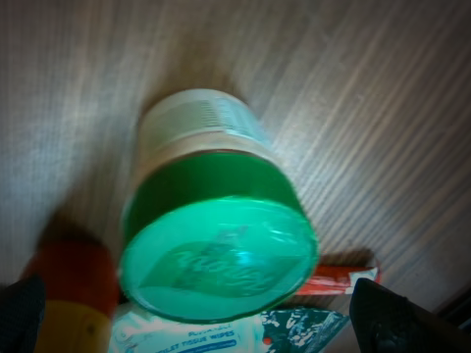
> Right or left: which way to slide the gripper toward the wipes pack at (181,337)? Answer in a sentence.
In the photo, the wipes pack at (181,337) is found to the left of the gripper.
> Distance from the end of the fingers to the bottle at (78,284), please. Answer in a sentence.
The gap from the gripper tips to the bottle at (78,284) is around 4.2 inches.
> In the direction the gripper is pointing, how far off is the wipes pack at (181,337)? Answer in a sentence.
The approach-axis offset between the TCP and the wipes pack at (181,337) is 3.5 inches.
